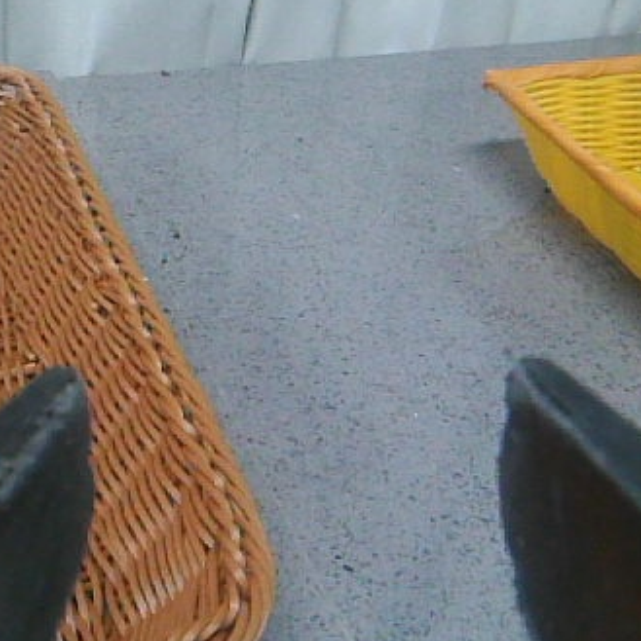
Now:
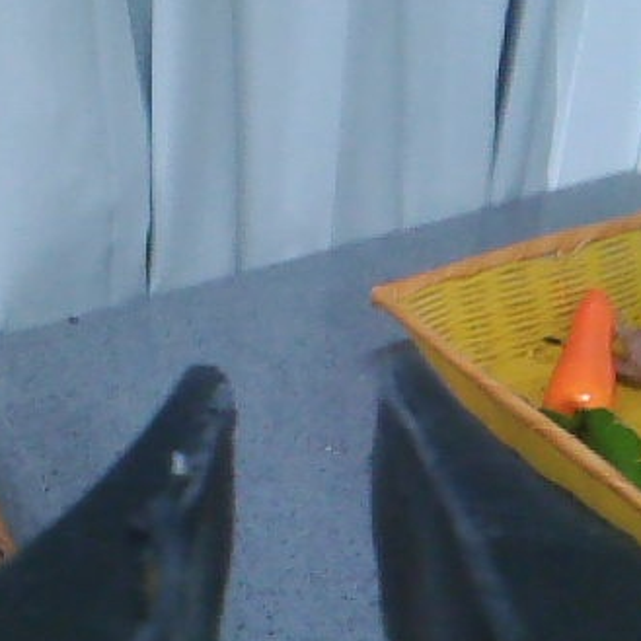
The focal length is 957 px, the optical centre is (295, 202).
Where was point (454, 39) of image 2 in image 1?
out of view
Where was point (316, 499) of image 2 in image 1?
[400, 268]
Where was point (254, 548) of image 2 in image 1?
[334, 299]
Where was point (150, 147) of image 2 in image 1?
out of view
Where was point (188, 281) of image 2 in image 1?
[282, 57]
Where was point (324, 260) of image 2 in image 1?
[425, 59]
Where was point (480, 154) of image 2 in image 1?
out of view
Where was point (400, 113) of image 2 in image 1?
out of view
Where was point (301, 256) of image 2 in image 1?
[401, 53]
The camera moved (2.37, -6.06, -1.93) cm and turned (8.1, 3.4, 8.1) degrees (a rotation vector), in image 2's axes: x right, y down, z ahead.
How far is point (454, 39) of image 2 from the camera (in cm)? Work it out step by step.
Same point in image 1: out of view, so can't triangulate
Estimated depth ≈ 79.2 cm
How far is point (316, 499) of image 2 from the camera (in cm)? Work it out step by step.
Same point in image 1: (400, 268)
Lens distortion: small
Corrected for the turn = (400, 268) rotated by (-8.1, -3.4, -8.1) degrees = (362, 393)
Parallax in y = 393 - 499 = -106 px
Pixels from centre = 393 - 202 = 191 px
Depth = (focal length × move down - pixels from centre × move ahead) / parallax = (957 × (-6.06) - 191 × (-1.93)) / (-106) = (-5799.42 - (-368.63)) / (-106) = -5430.79 / (-106) = 51.2 cm
